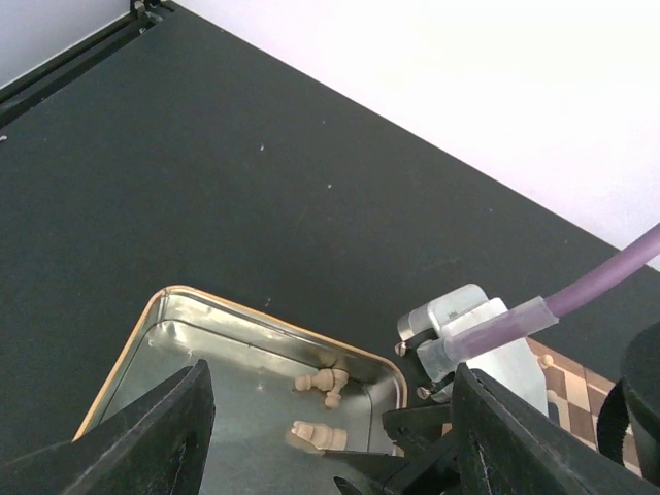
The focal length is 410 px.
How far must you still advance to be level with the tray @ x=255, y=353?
Roughly 17.2 cm.
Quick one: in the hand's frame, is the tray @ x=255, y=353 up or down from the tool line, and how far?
13.3 cm down.
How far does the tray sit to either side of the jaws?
6.2 cm left.
